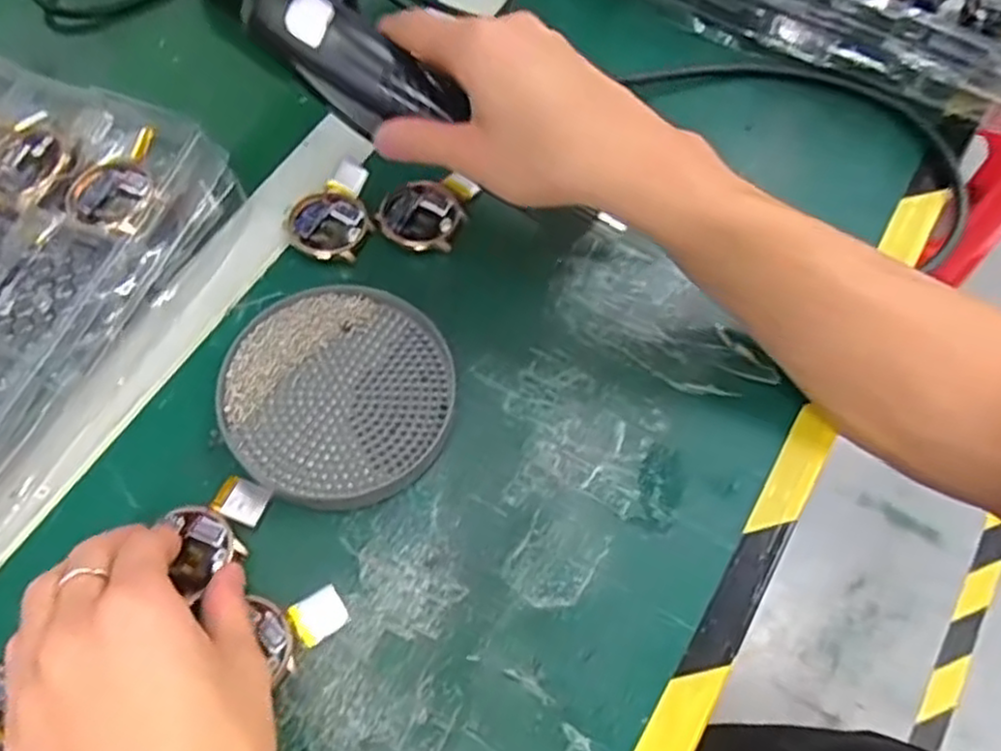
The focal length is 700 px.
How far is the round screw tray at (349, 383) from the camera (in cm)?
34.8
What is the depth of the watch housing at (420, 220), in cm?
39.3
